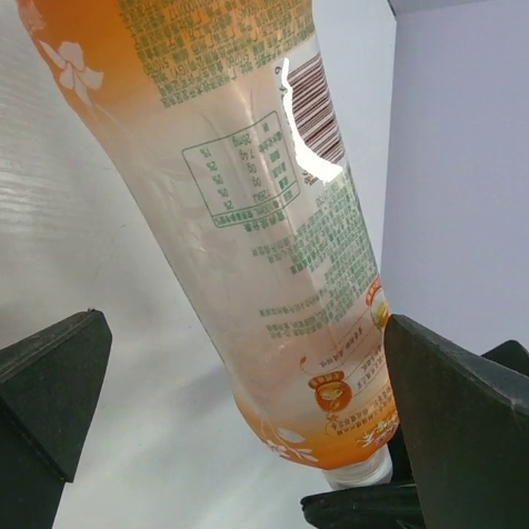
- depth of the white cap
A: 196 millimeters
B: 139 millimeters
C: 277 millimeters
D: 391 millimeters
- A
- Would the hand remain short of the yellow bottle following a 28 millimeters forward move along its axis?
A: No
B: Yes
- A
- Estimate how far the white cap sits to the left or right of the gripper tips.
A: left 51 millimeters
B: right 51 millimeters
- B
- State the lateral offset of the yellow bottle with respect to the gripper tips. Use mm.
- Left 10 millimeters
